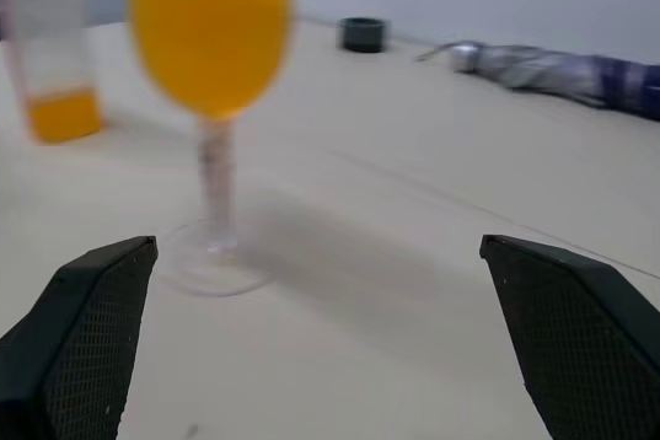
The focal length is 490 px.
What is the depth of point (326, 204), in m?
0.32
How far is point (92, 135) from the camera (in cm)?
42.7
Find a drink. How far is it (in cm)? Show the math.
Position in the image: (64, 116)
Edges: (31, 122), (98, 111)
Span in the image = √((98 − 31)² + (122 − 111)²) = 68 px
True span ≈ 5.4 cm
Depth = focal length × true span ÷ span in the image = 490 × 5.4 ÷ 68 = 38.9 cm
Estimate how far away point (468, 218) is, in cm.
30.3
